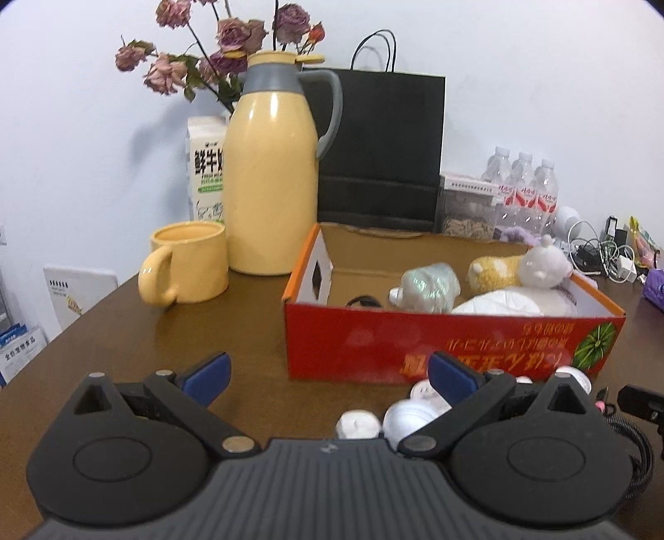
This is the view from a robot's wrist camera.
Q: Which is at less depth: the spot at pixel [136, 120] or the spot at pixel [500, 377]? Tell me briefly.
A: The spot at pixel [500, 377], it seems.
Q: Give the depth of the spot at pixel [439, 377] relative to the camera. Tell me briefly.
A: Maybe 124 mm.
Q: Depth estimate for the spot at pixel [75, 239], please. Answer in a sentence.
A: The camera is 724 mm from the spot at pixel [75, 239].
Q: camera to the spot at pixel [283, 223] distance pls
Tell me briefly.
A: Around 402 mm.
